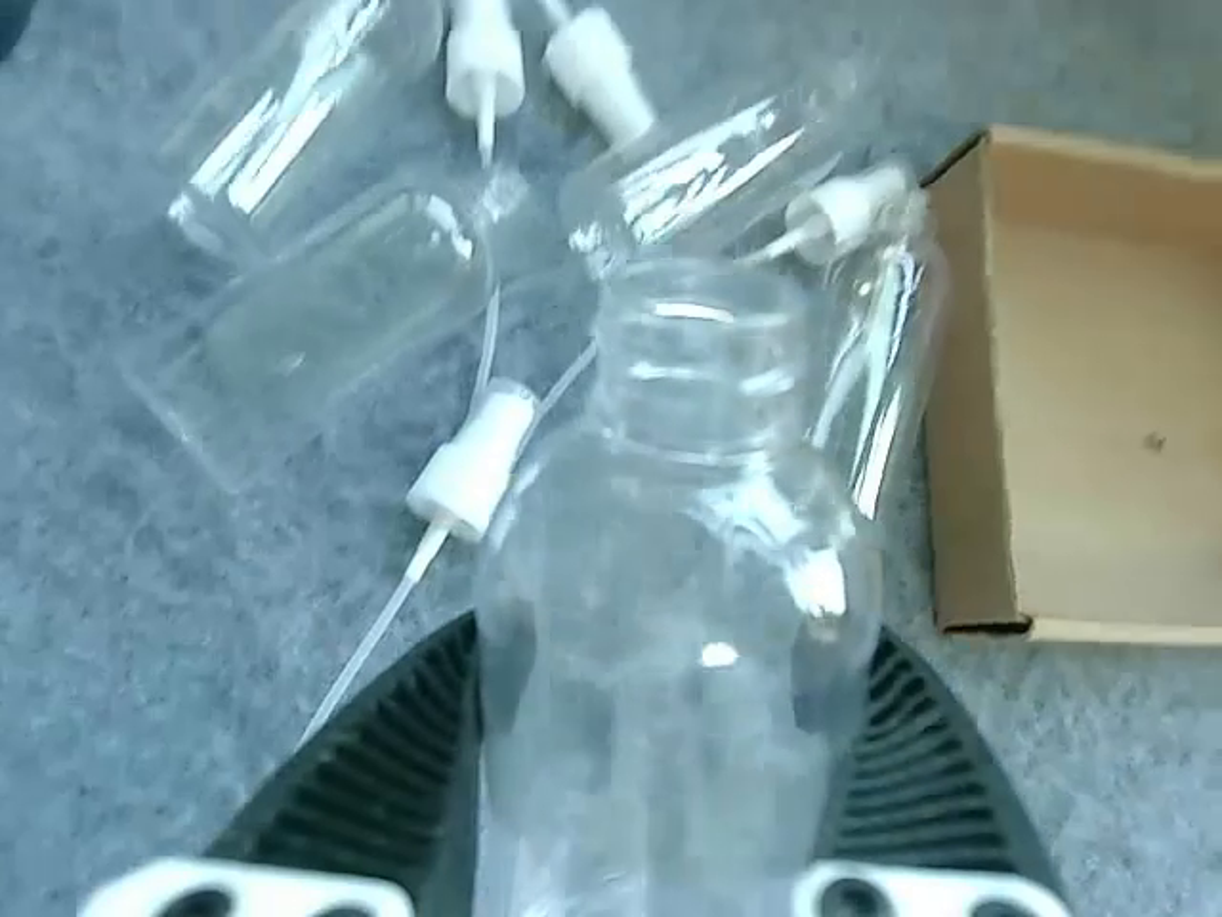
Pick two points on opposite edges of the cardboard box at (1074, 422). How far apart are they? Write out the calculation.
Real size ≈ 15.4 cm
Opposite edges: (1074, 138), (1074, 639)
Size in pixels = 639 − 138 = 501 px
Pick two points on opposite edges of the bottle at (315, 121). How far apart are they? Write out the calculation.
Real size ≈ 4.2 cm
Opposite edges: (243, 62), (357, 156)
Size in pixels = √((357 − 243)² + (156 − 62)²) = 148 px
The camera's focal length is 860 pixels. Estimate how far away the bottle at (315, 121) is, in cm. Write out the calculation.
Depth = focal length × real size ÷ size in pixels = 860 × 4.2 ÷ 148 = 24.4 cm
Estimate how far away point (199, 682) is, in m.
0.21
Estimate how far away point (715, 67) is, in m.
0.29
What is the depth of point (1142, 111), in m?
0.34
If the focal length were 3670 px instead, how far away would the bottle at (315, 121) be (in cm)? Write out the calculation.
Depth = focal length × real size ÷ size in pixels = 3670 × 4.2 ÷ 148 = 104.1 cm
